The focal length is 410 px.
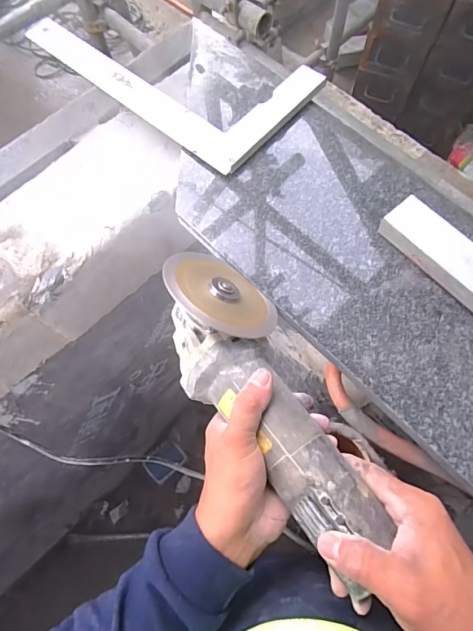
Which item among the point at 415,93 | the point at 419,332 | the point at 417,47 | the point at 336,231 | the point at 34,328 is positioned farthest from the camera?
the point at 415,93

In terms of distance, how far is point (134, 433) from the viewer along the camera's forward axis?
3.401 ft

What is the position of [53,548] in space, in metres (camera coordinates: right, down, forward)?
(-0.546, 0.698, 1.219)

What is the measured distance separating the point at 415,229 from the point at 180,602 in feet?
1.17

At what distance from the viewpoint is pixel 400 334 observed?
366 mm

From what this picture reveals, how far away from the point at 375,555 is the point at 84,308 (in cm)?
40.3

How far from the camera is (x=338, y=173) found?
42.9cm

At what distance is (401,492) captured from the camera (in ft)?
0.91

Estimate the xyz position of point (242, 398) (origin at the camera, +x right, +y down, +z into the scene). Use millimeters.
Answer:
(5, 61, 301)

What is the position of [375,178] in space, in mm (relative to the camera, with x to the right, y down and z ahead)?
(145, -143, 425)

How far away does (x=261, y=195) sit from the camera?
0.42 meters

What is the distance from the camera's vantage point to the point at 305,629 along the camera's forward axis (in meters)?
0.28

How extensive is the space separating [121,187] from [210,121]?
0.12m

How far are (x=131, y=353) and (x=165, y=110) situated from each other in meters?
0.38

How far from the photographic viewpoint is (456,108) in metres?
1.54

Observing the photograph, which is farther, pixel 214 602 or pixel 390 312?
pixel 390 312

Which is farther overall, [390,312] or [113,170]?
[113,170]

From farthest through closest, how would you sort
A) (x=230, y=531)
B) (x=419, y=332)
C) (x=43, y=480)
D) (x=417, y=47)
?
(x=417, y=47)
(x=43, y=480)
(x=419, y=332)
(x=230, y=531)

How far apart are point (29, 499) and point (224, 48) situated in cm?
89.2

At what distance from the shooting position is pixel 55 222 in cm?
45.2

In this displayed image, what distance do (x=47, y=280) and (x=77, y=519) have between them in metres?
1.10

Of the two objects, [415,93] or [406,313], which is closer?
[406,313]

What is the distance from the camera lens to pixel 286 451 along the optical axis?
293 millimetres
